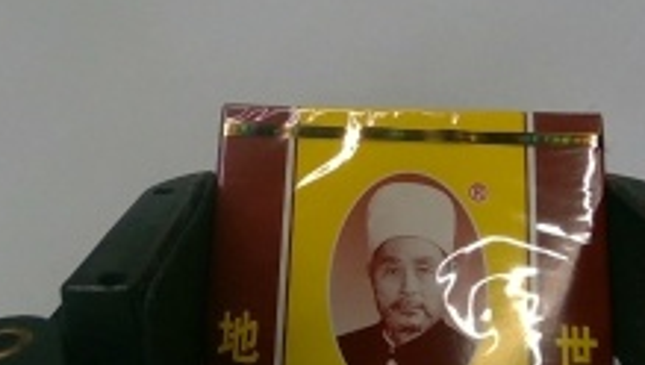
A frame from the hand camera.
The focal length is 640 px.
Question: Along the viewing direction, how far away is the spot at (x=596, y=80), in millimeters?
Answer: Roughly 148 mm.

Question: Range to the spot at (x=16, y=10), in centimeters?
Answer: Roughly 18.2 cm.

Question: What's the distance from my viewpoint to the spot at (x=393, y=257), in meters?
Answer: Roughly 0.083 m.

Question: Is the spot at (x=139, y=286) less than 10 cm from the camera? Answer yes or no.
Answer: Yes.

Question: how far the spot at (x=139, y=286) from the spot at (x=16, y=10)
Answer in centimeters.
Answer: Roughly 14.5 cm.

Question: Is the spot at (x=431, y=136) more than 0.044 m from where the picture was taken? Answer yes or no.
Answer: Yes.

